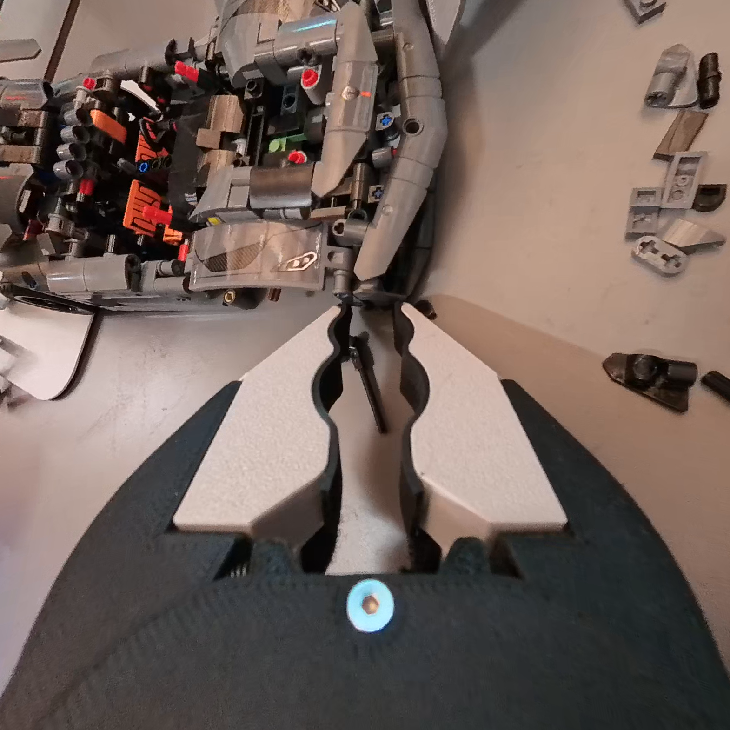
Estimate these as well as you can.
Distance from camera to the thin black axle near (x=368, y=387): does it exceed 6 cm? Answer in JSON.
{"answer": true}

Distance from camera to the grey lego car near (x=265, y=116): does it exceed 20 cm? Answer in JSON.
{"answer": false}

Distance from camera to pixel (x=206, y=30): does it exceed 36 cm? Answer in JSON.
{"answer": false}

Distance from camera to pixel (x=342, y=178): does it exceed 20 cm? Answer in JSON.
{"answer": false}

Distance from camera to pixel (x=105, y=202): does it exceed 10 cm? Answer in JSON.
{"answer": true}

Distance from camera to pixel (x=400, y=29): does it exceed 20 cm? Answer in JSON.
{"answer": false}

